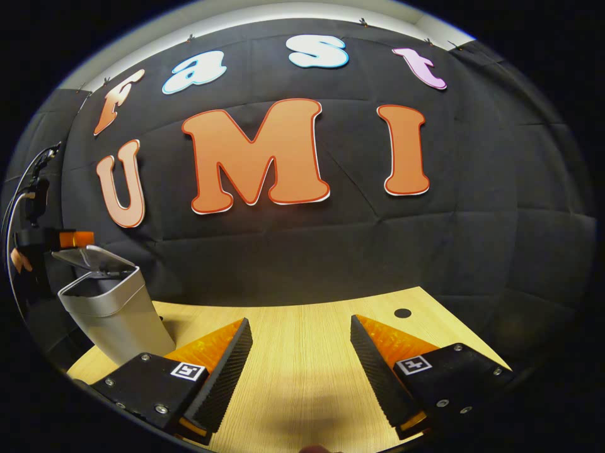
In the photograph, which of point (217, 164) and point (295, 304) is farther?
point (295, 304)

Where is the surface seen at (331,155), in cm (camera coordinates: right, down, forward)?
(7.6, -21.0, 49.5)

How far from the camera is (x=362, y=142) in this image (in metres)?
0.49

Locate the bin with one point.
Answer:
(112,308)

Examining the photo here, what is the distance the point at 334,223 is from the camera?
0.55 meters

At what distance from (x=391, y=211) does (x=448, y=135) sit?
16.00 inches

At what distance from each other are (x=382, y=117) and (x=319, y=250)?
487 mm

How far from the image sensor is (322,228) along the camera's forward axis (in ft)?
1.82

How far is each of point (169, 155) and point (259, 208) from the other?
0.32 metres

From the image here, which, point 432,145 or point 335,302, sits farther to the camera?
point 335,302

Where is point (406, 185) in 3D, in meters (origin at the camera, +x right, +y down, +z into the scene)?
(0.311, -0.141, 0.539)

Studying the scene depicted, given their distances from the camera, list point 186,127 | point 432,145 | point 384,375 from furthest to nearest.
point 432,145 > point 186,127 > point 384,375

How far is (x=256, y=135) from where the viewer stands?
453 mm

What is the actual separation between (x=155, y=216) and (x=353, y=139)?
0.62 m

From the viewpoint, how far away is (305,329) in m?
0.54

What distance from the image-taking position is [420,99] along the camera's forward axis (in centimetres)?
46.4

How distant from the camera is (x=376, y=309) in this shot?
59.9 cm

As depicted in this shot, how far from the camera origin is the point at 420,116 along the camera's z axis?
0.48 metres
